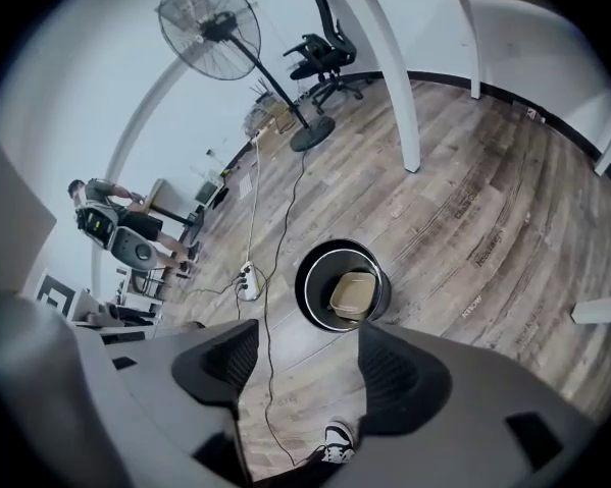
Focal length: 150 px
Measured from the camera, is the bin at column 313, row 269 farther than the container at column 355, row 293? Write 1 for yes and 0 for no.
0
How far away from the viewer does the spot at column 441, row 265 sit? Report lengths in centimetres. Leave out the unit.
43.0
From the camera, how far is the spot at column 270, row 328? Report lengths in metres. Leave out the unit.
0.720
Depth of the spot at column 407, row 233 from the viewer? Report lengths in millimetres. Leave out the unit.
531
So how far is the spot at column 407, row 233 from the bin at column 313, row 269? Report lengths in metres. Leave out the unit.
0.395
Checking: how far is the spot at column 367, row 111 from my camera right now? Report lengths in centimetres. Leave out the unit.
91.7
